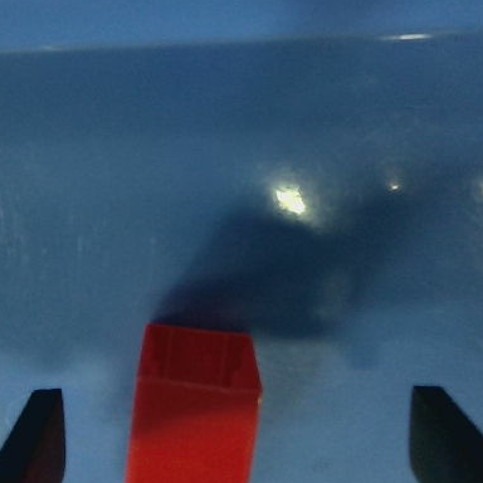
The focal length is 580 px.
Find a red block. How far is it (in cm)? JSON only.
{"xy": [199, 390], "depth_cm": 14.4}
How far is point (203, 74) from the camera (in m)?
0.158
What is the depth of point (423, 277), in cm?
17.0
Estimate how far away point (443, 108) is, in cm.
16.0
